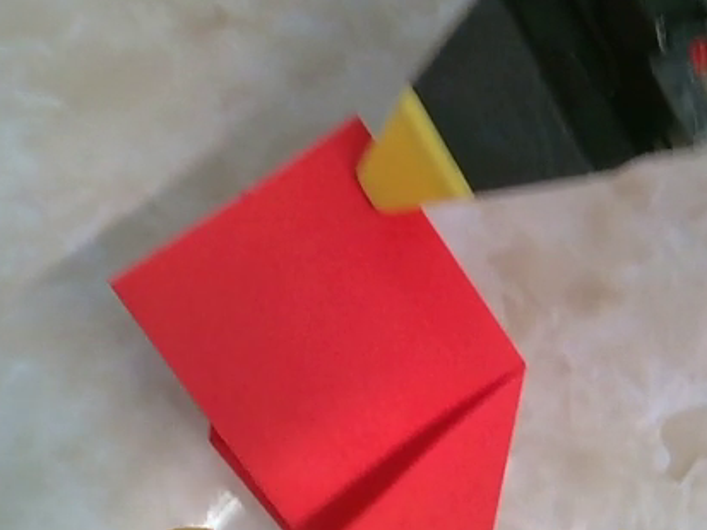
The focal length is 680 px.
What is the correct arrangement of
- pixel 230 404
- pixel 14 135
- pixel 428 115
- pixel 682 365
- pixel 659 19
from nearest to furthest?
pixel 659 19
pixel 428 115
pixel 230 404
pixel 14 135
pixel 682 365

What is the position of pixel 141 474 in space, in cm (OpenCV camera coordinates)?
(-7.3, 7.2, 23.0)

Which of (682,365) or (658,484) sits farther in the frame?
(682,365)

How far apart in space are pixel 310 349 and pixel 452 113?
0.08m

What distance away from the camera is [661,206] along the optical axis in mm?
345

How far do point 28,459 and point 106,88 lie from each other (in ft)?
0.49

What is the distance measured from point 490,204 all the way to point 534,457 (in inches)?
4.61

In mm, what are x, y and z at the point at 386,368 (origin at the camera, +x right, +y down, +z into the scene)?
(10, 33, 211)

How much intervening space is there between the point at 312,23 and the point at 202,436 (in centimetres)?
20.0

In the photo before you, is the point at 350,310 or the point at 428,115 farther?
the point at 350,310

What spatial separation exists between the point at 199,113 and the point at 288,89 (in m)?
0.04

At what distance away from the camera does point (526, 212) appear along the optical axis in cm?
31.9

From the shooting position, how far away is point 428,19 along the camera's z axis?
350 millimetres

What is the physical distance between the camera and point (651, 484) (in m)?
0.28

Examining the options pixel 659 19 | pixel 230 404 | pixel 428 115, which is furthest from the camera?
pixel 230 404

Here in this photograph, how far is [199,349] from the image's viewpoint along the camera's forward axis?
202 millimetres

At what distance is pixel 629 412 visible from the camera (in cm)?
29.0

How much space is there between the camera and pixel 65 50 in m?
0.29

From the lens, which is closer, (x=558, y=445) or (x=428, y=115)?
(x=428, y=115)

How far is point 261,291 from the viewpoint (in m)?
0.21

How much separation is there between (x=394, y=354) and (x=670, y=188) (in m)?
0.22

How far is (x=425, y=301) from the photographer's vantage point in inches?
8.45

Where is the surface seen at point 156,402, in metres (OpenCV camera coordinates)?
(-0.070, 0.049, 0.241)
